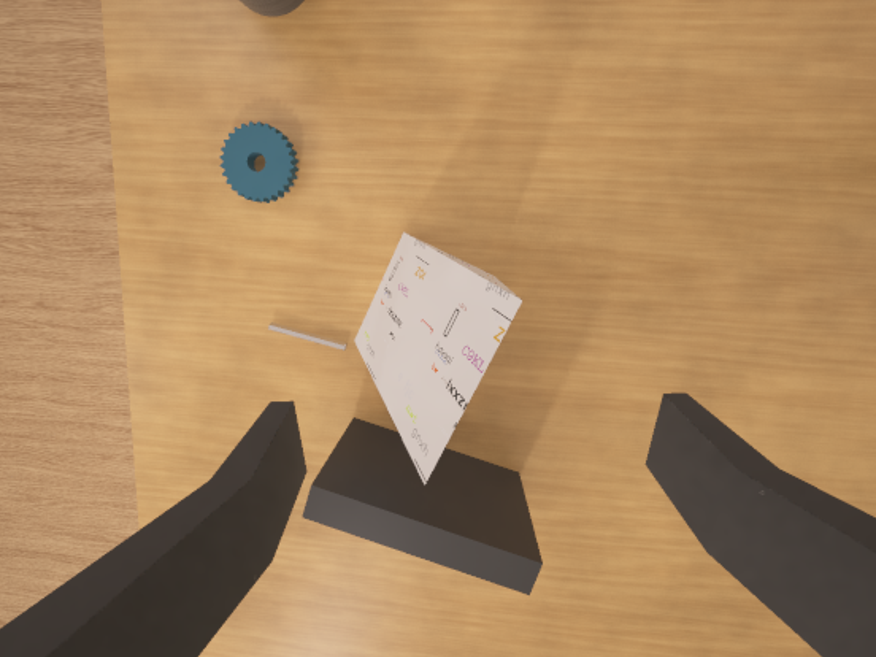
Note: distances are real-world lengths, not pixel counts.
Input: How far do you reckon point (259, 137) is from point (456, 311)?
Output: 0.201 m.
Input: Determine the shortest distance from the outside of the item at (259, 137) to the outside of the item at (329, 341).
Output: 0.093 m.
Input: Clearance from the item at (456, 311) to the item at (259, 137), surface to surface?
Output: 0.090 m.
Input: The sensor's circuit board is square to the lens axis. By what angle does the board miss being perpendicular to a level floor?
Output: 77 degrees.
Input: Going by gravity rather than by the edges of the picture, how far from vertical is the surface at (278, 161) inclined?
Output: 90 degrees.
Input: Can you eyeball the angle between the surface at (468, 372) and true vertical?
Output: 31 degrees.
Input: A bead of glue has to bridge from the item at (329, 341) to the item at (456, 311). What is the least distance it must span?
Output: 0.006 m.
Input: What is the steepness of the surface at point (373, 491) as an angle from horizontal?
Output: 90 degrees.
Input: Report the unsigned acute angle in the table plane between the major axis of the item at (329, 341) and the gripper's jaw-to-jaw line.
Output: 16 degrees.
